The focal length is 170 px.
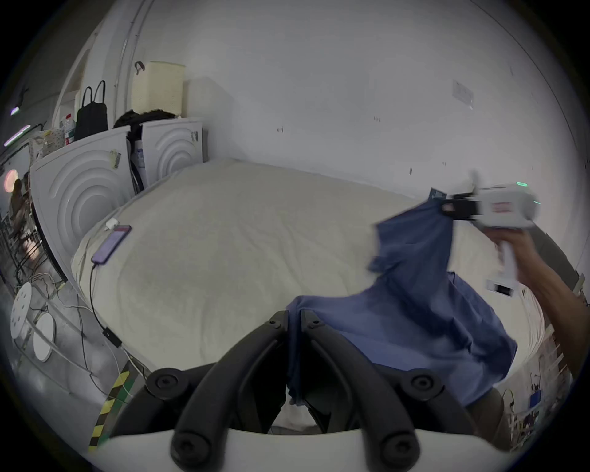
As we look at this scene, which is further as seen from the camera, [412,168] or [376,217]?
[412,168]

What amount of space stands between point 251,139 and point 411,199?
1248mm

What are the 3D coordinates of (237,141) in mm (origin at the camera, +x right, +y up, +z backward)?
(-462, 756, -1201)

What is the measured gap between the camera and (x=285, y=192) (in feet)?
2.358

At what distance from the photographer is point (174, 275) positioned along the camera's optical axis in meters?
0.313

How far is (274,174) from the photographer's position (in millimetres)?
948

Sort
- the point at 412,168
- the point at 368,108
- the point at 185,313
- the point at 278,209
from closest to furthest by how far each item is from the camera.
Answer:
the point at 185,313 < the point at 278,209 < the point at 368,108 < the point at 412,168

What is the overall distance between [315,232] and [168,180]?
79.8 centimetres

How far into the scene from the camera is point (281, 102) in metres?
0.980

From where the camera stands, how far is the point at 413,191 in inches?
43.49

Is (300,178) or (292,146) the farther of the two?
(292,146)

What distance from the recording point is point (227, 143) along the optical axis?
4.015ft

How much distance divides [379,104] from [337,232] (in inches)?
39.96

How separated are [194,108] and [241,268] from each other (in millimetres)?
1575

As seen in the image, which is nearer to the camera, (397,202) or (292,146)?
(397,202)

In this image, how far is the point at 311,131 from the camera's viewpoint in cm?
106.3

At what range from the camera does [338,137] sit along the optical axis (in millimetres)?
1046

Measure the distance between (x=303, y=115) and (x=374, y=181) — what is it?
2.251 feet

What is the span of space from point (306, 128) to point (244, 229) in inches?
37.78

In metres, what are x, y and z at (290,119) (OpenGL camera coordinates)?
(-0.031, 0.818, -1.041)

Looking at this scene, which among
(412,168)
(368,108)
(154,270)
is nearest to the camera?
(154,270)

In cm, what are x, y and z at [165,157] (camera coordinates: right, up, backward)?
(-80.5, 49.0, -81.2)

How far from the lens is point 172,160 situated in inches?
34.65
